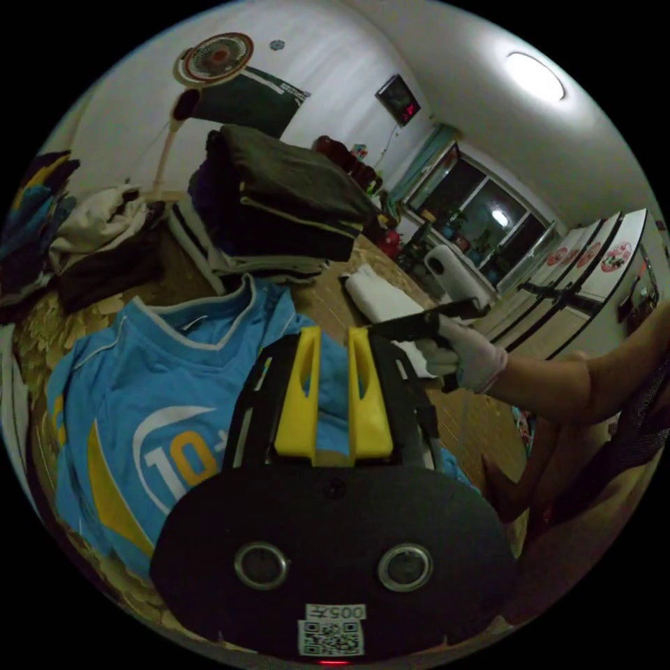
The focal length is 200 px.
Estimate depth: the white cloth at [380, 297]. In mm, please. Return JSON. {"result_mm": 570}
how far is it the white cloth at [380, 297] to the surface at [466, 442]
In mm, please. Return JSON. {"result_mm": 517}
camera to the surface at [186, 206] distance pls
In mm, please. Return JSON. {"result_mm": 337}
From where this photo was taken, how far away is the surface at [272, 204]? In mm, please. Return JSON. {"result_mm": 237}
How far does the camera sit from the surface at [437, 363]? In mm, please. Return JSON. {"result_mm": 235}
